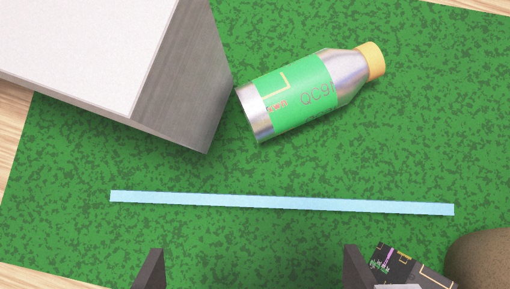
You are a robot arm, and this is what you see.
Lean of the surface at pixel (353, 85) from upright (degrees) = 39
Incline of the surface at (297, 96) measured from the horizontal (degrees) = 17
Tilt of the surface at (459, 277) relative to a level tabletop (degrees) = 79
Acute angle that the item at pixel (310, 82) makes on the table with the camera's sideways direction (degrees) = 24
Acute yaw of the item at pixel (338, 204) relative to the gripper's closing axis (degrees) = 3
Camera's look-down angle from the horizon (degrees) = 83
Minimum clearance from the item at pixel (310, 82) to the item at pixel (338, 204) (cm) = 4.2
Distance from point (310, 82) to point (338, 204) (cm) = 10.0
